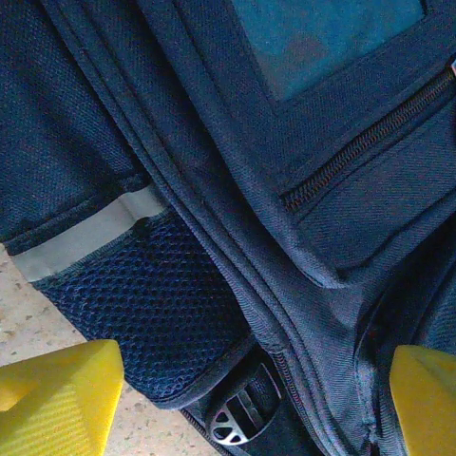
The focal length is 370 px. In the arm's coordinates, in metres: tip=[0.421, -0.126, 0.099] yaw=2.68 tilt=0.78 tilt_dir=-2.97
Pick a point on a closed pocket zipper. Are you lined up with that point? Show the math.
Closed pocket zipper: at (374, 133)
Spot straight below the gripper: (171, 319)
Gap right in the image ≈ 0.057 m
Gap up in the image ≈ 0.065 m
Image right, in the arm's axes = (cos(yaw), sin(yaw)) = (cos(2.68), sin(2.68)) = (-0.895, 0.445)
Image up, in the arm's axes = (-sin(yaw), cos(yaw)) = (-0.445, -0.895)
Move = gap right × image right + gap up × image up = 0.057 × (-0.895, 0.445) + 0.065 × (-0.445, -0.895) = (-0.080, -0.033) m
Target = tip + move = (0.421, -0.126) + (-0.080, -0.033) = (0.341, -0.159) m
Distance to move = √((-0.080)² + (-0.033)²) = 0.087 m
Lined up (within 0.02 m)? 0.087 ≥ 0.02, so no
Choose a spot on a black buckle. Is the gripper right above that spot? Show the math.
Black buckle: at (233, 422)
Spot straight below the gripper: (171, 319)
Gap right in the image ≈ 0.028 m
Gap up in the image ≈ -0.050 m
Image right, in the arm's axes = (cos(yaw), sin(yaw)) = (cos(2.68), sin(2.68)) = (-0.895, 0.445)
Image up, in the arm's axes = (-sin(yaw), cos(yaw)) = (-0.445, -0.895)
Move = gap right × image right + gap up × image up = 0.028 × (-0.895, 0.445) + (-0.050) × (-0.445, -0.895) = (-0.003, 0.057) m
Target = tip + move = (0.421, -0.126) + (-0.003, 0.057) = (0.418, -0.069) m
Distance to move = √((-0.003)² + 0.057²) = 0.057 m
Lined up (within 0.02 m)? 0.057 ≥ 0.02, so no
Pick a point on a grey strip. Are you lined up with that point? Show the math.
Grey strip: at (90, 238)
Spot straight below the gripper: (171, 319)
Gap right in the image ≈ -0.027 m
Gap up in the image ≈ 0.029 m
Image right, in the arm's axes = (cos(yaw), sin(yaw)) = (cos(2.68), sin(2.68)) = (-0.895, 0.445)
Image up, in the arm's axes = (-sin(yaw), cos(yaw)) = (-0.445, -0.895)
Move = gap right × image right + gap up × image up = -0.027 × (-0.895, 0.445) + 0.029 × (-0.445, -0.895) = (0.011, -0.038) m
Target = tip + move = (0.421, -0.126) + (0.011, -0.038) = (0.432, -0.164) m
Distance to move = √(0.011² + (-0.038)²) = 0.040 m
Lined up (within 0.02 m)? 0.040 ≥ 0.02, so no
